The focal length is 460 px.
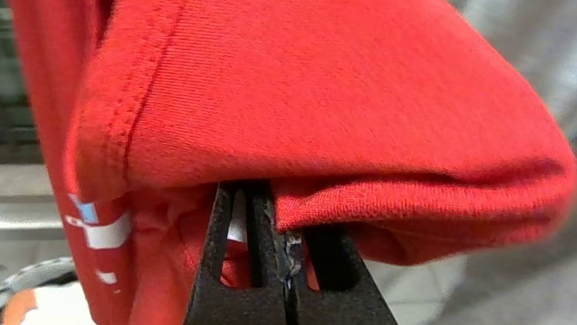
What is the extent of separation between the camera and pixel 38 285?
0.859m

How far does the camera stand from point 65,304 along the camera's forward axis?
0.818 meters

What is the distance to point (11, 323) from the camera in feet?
2.624

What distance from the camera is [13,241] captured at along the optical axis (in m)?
1.121

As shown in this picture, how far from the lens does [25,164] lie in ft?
3.352

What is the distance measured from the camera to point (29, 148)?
101.7 centimetres

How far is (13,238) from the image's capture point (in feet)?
3.684
